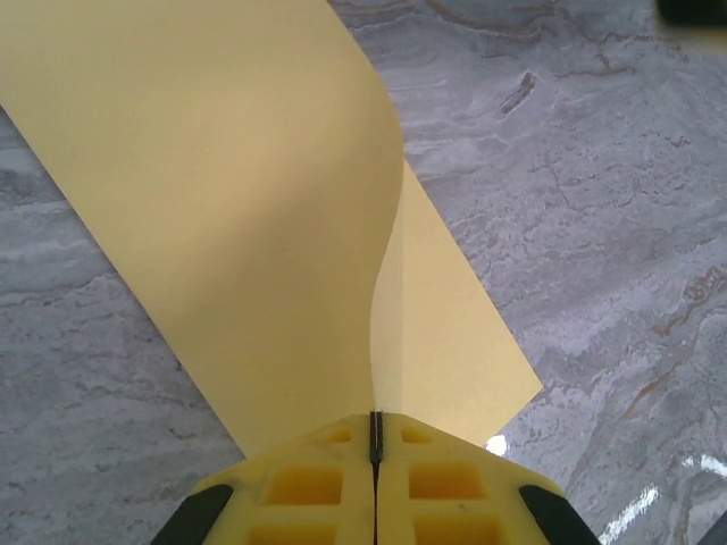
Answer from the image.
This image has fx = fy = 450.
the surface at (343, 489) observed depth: 2.4 inches
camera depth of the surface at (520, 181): 6.7 inches
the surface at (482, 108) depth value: 6.6 inches
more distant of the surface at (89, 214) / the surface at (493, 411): the surface at (493, 411)
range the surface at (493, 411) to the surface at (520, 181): 3.4 inches
